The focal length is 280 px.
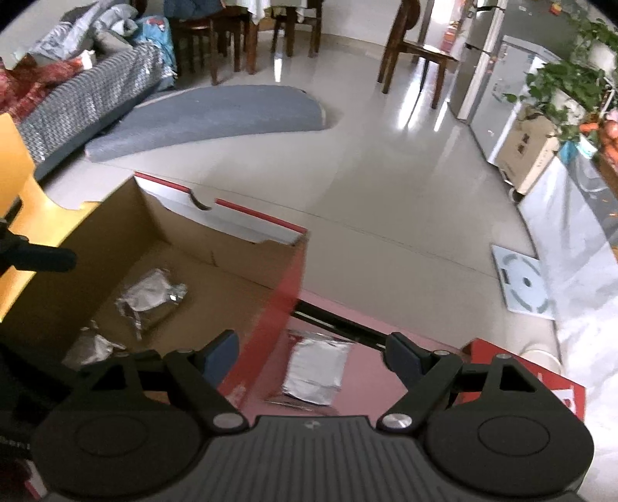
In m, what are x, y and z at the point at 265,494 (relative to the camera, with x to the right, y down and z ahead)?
(-0.007, 0.036, 0.034)

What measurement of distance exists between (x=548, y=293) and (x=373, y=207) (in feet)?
2.228

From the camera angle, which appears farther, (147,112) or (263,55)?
(263,55)

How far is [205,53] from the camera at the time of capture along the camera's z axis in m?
1.778

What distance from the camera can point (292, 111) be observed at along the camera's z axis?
104.0 cm

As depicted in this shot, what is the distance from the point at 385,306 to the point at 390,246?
19.3cm

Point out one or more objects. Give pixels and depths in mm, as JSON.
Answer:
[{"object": "white scale", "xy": [525, 285], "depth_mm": 733}, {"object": "flat silver foil pouch", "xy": [317, 366], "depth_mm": 266}, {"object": "grey rolled mat", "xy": [216, 115], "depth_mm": 974}, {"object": "red box lid", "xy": [370, 379], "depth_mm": 288}]

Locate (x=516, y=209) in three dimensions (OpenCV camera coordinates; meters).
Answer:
(0.912, -0.259, 1.011)

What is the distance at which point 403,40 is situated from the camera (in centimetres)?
135.8

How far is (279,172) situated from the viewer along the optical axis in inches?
36.16

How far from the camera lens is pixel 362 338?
0.321m

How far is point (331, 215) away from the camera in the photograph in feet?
2.685

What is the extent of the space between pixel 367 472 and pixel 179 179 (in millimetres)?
982

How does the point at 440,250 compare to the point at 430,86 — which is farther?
the point at 430,86

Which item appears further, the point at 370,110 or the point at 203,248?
the point at 370,110

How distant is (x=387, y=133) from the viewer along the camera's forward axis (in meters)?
1.210

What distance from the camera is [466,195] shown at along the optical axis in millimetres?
999

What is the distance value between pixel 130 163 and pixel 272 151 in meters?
0.559
